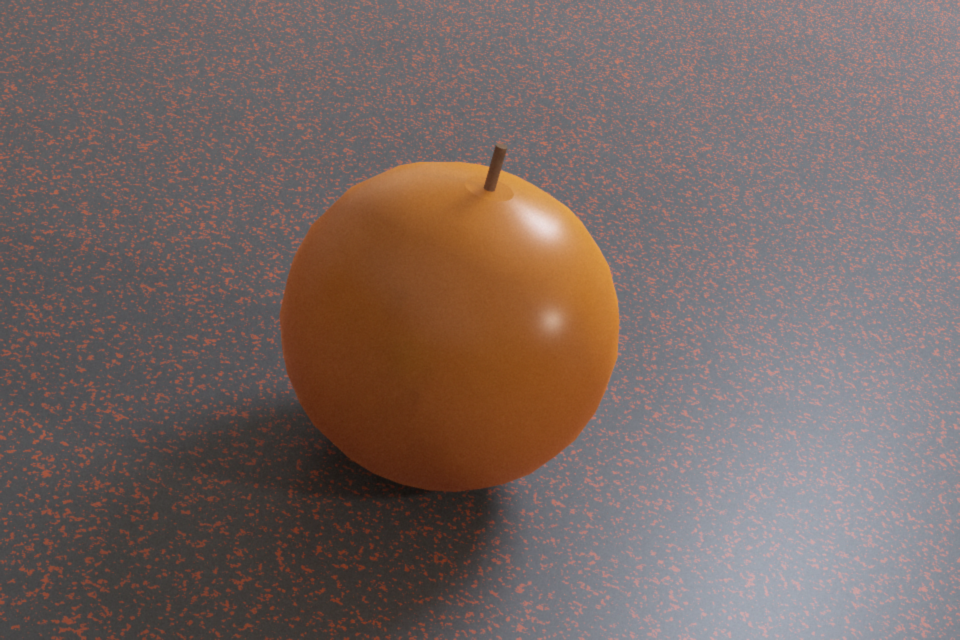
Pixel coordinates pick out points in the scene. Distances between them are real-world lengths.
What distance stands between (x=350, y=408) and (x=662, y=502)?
90 mm

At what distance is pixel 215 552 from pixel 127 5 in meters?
0.287

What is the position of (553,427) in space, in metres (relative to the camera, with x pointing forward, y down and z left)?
(0.328, 0.022, -0.015)

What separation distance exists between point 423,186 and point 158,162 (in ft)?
0.493

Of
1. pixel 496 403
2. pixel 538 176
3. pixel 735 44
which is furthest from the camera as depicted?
pixel 735 44

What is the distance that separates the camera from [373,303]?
315 mm

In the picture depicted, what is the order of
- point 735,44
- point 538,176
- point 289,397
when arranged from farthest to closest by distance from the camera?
point 735,44, point 538,176, point 289,397

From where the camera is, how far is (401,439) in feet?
1.054

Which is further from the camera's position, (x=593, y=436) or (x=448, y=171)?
(x=593, y=436)

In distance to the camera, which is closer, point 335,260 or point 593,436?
point 335,260

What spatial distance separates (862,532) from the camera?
0.383 m

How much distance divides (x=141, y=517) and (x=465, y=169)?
100 mm

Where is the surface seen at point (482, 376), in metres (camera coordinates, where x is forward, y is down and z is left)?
(0.314, 0.011, -0.001)

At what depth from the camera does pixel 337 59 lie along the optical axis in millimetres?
554

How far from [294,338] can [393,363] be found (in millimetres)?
28

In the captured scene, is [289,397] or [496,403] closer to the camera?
[496,403]

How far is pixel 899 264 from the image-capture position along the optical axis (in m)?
0.527

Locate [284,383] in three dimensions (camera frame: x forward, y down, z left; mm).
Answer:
(375, 15, 47)

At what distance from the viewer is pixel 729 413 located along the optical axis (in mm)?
416

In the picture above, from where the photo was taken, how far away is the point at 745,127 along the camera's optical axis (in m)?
0.600

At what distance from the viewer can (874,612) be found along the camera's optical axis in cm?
35.7

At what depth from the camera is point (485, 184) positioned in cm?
33.1

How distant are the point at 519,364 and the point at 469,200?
0.121 ft
